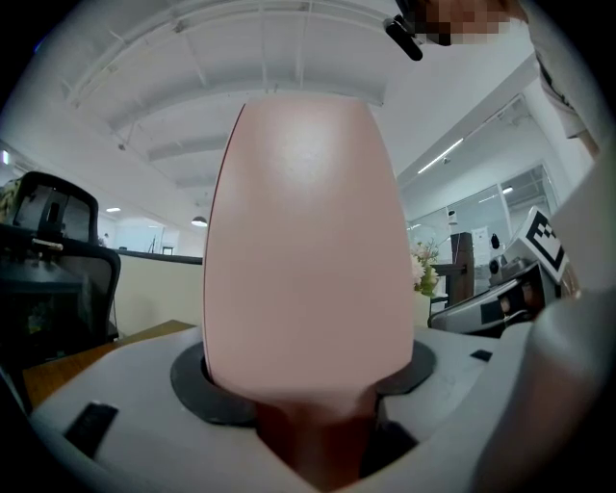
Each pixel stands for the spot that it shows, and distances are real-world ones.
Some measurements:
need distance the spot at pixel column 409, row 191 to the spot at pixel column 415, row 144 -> Approximately 8.4 feet.
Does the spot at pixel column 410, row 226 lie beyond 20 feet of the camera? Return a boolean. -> false
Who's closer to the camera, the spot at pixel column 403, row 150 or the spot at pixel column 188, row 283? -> Closer: the spot at pixel column 188, row 283
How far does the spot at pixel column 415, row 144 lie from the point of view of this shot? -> About 4.0 feet from the camera.
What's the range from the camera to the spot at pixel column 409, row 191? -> 10.8 feet from the camera.
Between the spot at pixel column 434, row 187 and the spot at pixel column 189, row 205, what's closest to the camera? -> The spot at pixel column 434, row 187 is the nearer one.
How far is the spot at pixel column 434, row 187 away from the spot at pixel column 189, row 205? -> roughly 23.4 feet
